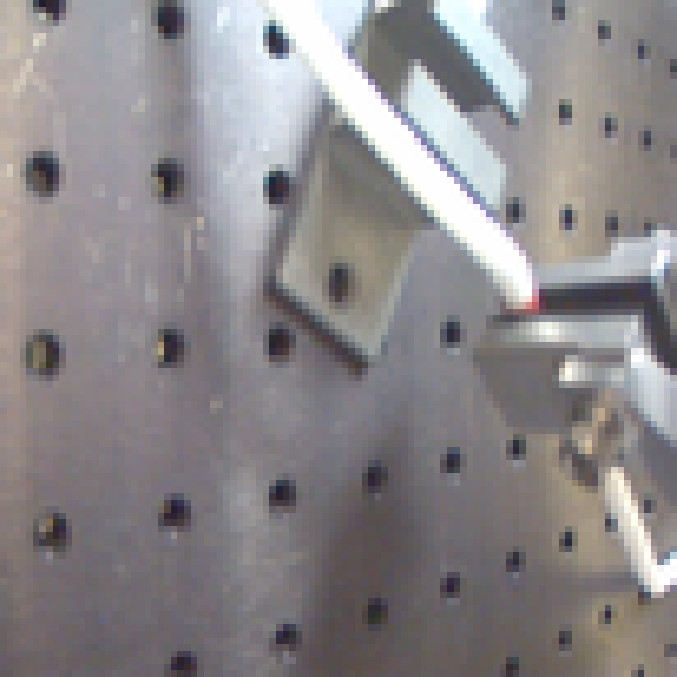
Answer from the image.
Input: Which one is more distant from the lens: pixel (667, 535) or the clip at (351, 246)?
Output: Pixel (667, 535)
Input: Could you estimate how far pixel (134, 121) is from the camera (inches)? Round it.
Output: Roughly 5 in
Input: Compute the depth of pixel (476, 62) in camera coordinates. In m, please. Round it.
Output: Roughly 0.14 m
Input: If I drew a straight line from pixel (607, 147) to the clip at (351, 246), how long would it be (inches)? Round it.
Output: Roughly 4 in
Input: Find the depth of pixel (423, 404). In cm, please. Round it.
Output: Roughly 16 cm
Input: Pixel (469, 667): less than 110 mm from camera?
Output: No
